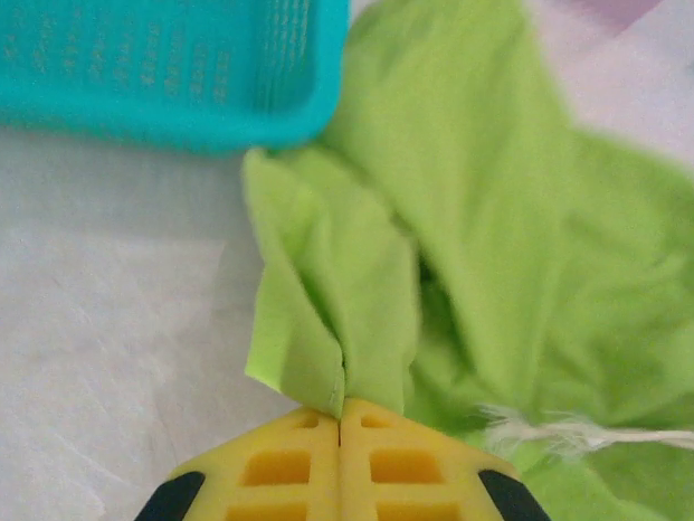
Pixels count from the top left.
From the look of it, the lime green shorts at x=511, y=212 are 31 centimetres from the camera.
From the look of it, the frayed white drawstring at x=572, y=435 is 27 centimetres from the camera.
From the look of it, pixel x=24, y=169 is 25 centimetres from the camera.
From the look of it, the basket at x=152, y=67 is 28 centimetres from the camera.
From the look of it, pixel x=452, y=97 is 31 centimetres from the camera.
From the look of it, pixel x=562, y=330 is 31 centimetres from the camera.
Given pixel x=202, y=286 and pixel x=557, y=130, the farther one from the lens is pixel x=557, y=130.
The camera sees pixel x=467, y=176 at a depth of 30 centimetres.
